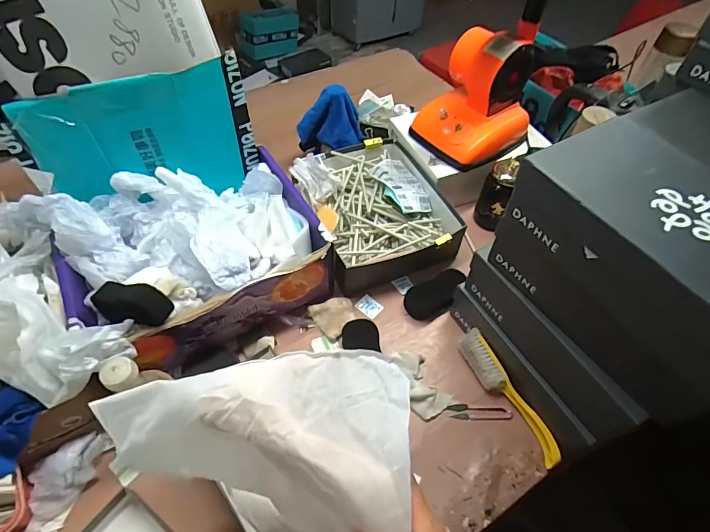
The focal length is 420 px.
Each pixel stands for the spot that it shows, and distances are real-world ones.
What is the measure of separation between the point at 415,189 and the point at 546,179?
1.410ft

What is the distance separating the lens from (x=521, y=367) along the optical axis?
2.128 ft

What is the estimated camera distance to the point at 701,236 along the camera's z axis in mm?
403

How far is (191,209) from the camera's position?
74.8 cm

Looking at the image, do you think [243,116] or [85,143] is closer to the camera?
[85,143]

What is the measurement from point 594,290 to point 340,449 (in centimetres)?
32.7

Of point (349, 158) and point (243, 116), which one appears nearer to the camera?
point (243, 116)

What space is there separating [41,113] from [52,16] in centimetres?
13.6

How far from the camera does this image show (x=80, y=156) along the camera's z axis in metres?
0.674

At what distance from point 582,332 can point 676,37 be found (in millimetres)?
850

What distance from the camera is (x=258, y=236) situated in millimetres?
736

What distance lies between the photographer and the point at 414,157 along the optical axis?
35.49 inches

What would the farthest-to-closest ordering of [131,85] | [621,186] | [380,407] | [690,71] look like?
[131,85], [690,71], [621,186], [380,407]

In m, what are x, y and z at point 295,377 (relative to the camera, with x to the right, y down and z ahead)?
(-0.054, 0.101, 0.383)

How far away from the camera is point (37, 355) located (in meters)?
0.540

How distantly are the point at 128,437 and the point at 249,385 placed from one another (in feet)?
0.398

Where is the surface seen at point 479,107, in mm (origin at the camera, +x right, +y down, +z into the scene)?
(247, -315, 834)

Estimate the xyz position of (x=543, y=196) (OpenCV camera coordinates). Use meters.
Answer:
(0.213, -0.079, 0.476)

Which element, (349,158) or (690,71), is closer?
(690,71)

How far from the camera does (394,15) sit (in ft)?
8.379

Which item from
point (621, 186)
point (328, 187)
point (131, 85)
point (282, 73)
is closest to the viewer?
point (621, 186)

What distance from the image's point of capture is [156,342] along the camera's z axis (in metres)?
0.681

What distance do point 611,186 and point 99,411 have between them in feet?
1.775
